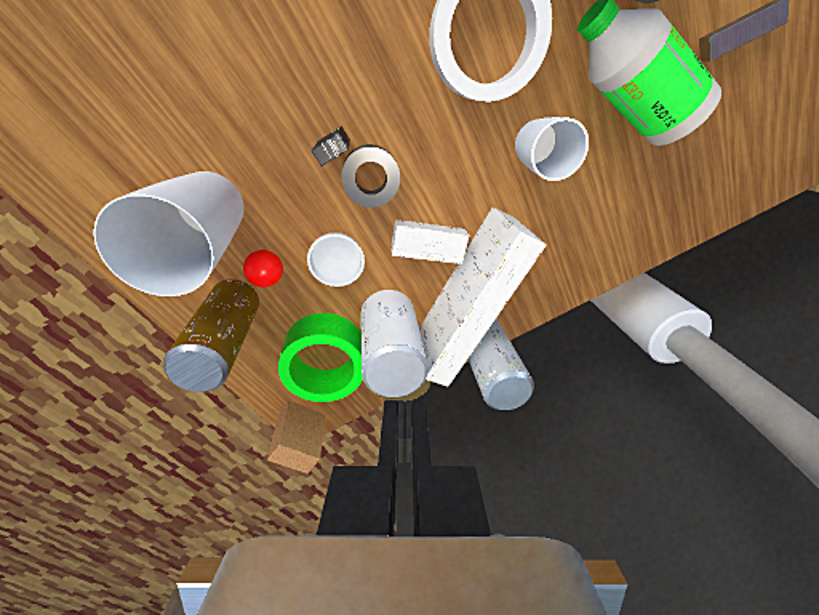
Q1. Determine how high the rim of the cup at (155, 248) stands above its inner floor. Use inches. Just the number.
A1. 5

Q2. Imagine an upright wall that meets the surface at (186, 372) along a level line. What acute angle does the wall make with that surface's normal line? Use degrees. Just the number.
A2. 0

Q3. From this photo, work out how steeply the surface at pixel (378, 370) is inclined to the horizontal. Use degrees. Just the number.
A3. 1

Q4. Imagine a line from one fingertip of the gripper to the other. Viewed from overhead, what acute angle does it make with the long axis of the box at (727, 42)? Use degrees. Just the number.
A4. 26

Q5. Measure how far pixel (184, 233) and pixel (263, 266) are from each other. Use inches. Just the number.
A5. 3

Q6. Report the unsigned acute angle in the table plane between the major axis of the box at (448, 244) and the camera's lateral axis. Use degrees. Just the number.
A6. 10

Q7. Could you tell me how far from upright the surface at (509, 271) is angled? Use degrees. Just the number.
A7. 90

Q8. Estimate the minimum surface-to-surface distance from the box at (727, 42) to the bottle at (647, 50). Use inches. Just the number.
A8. 1

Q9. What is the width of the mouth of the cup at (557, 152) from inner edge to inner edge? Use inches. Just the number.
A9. 2

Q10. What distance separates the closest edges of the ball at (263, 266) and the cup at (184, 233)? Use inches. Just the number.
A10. 1

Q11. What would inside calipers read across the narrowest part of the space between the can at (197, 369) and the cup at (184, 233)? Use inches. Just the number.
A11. 2

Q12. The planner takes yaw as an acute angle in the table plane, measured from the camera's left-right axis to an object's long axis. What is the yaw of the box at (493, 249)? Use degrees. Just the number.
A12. 63

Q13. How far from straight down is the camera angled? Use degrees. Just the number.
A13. 31

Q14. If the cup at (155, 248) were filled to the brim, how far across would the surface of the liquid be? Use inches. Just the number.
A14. 3

